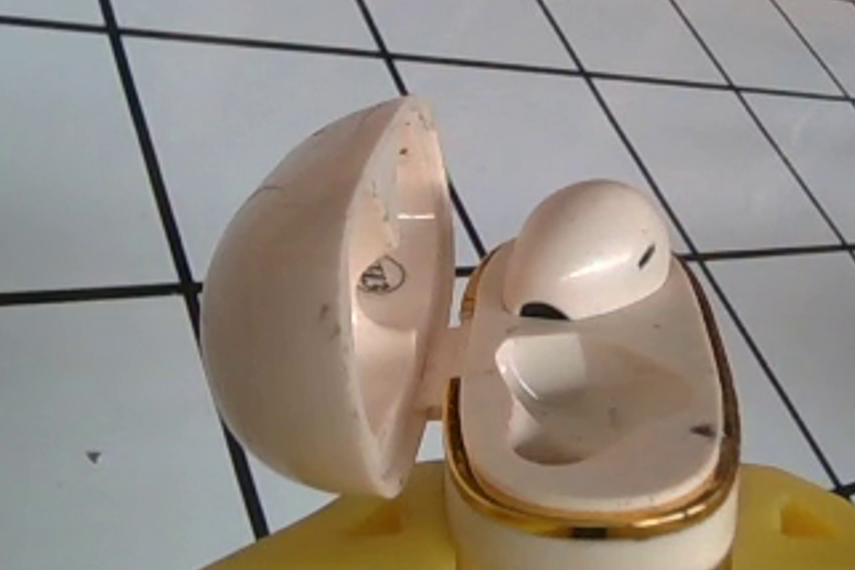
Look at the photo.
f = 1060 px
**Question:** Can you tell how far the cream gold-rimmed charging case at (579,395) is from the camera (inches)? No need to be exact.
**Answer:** 3 inches

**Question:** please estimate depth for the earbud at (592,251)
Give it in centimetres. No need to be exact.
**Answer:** 9 centimetres

